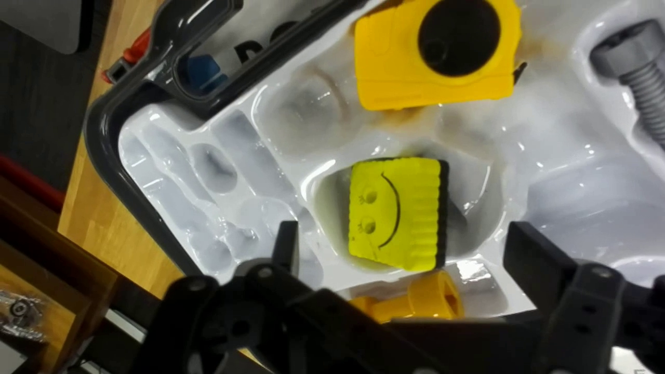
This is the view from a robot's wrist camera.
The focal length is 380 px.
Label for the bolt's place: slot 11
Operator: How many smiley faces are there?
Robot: Just one.
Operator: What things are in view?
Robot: A yellow smiley block, a yellow item with a black circle, a grey bolt, an orange-yellow cylindrical piece, a molded tray and gripper fingers.
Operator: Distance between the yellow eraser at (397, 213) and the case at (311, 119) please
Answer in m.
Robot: 0.059
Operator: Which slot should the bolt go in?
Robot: The bolt should go in slot 11.
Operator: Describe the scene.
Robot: A shiny, pale molded tray with a dark rim sits on a wooden surface. Its compartments hold a yellow block, other yellow items and a grey bolt. Black gripper fingers reach in from the bottom of the view.
